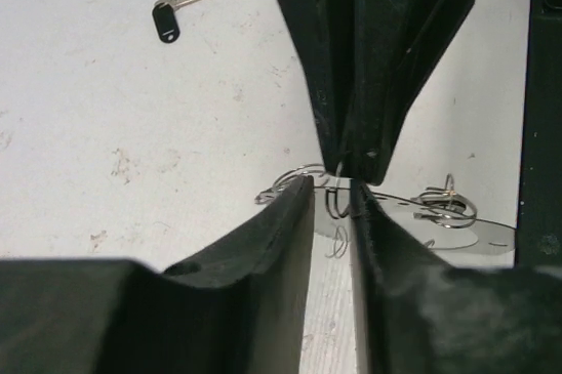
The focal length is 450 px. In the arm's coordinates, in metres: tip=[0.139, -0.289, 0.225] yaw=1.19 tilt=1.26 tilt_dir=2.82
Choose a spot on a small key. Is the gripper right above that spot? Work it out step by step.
Small key: at (168, 4)
Where the gripper would land: (384, 254)
Gap right in the picture ≈ -0.222 m
Gap up in the picture ≈ 0.255 m
Picture right, in the arm's axes = (cos(yaw), sin(yaw)) = (cos(1.19), sin(1.19)) = (0.372, 0.928)
Picture up, in the arm's axes = (-sin(yaw), cos(yaw)) = (-0.928, 0.372)
Move = gap right × picture right + gap up × picture up = -0.222 × (0.372, 0.928) + 0.255 × (-0.928, 0.372) = (-0.319, -0.111) m
New position = tip + move = (0.139, -0.289) + (-0.319, -0.111) = (-0.180, -0.400) m
Distance to move = √((-0.319)² + (-0.111)²) = 0.338 m
Lined up (within 0.02 m)? 0.338 ≥ 0.02, so no
